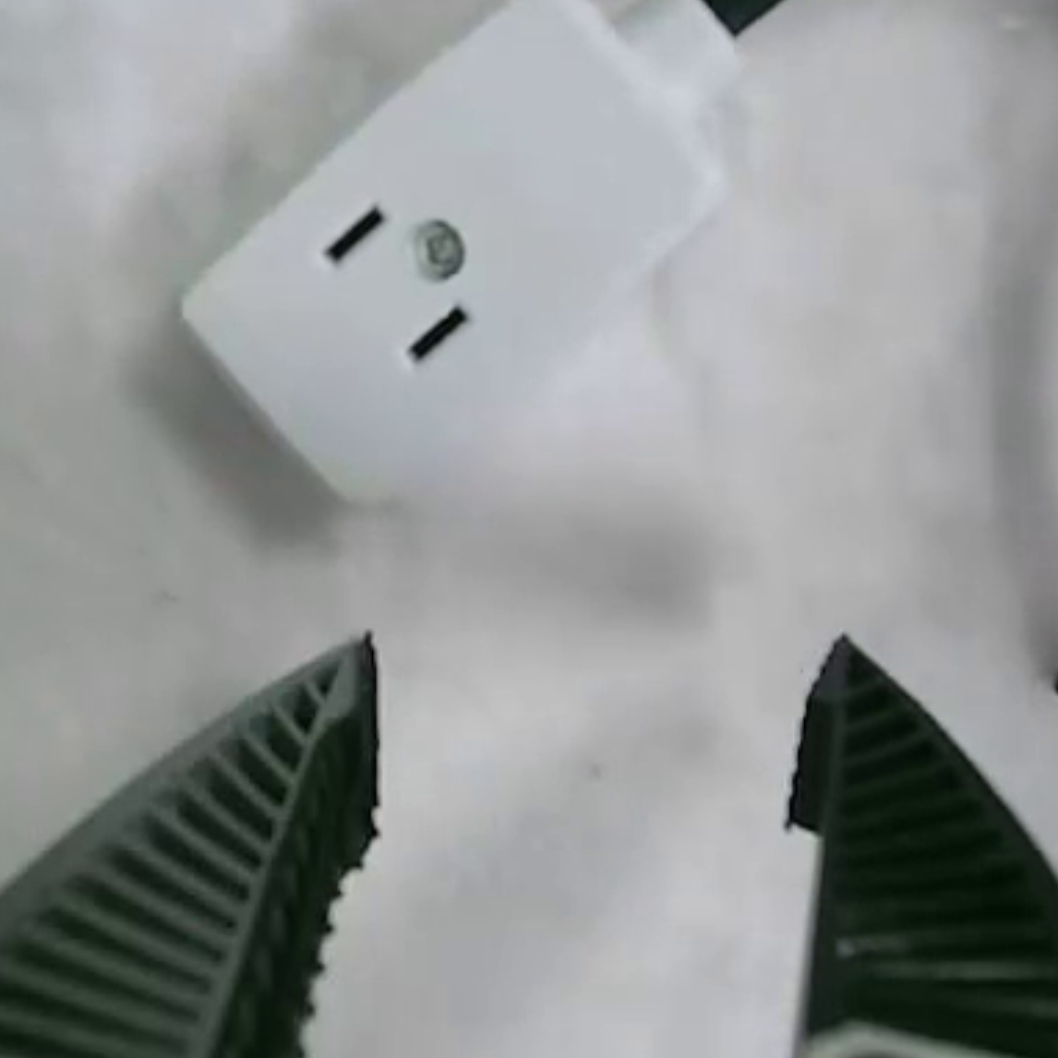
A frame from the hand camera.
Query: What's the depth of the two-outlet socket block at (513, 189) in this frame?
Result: 101 millimetres
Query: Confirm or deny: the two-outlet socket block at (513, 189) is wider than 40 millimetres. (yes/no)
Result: no
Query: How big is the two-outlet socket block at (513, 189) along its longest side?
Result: 49 millimetres
